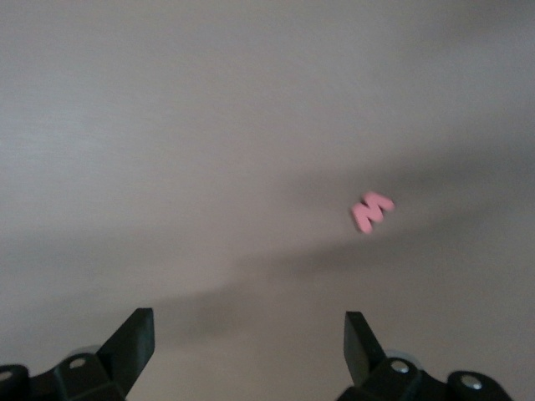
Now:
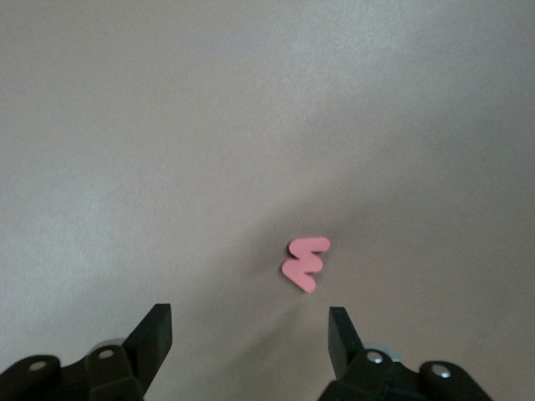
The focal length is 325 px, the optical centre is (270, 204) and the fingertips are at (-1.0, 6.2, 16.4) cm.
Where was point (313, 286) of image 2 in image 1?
[371, 231]
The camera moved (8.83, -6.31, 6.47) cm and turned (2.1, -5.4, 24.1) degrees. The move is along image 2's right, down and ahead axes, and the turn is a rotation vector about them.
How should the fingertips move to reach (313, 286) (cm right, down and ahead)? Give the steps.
In image 1: (371, 231)
Lens distortion: small
Without the rotation = (371, 231) rotated by (-2.1, 5.4, -24.1) degrees = (410, 192)
Disparity in x = 410 - 313 = 97 px
Pixels from centre = 410 - 270 = 140 px
Depth = (focal length * move right - pixels from centre * move ahead) / disparity = (325 * 8.83 - 140 * 6.47) / 97 = (2869.75 - 905.8) / 97 = 1963.95 / 97 = 20.2 cm
Right of the camera = (x - centre x) * depth / focal length = (313 - 270) * 20.2 / 325 = 2.7 cm
Down from the camera = (y - centre y) * depth / focal length = (286 - 204) * 20.2 / 325 = 5.1 cm
From the fingertips = (right, down, depth) - fingertips = (2.7, 5.1, 20.2) - (-1.0, 6.2, 16.4) = (3.7, -1.1, 3.8) cm
Between the fingers? no
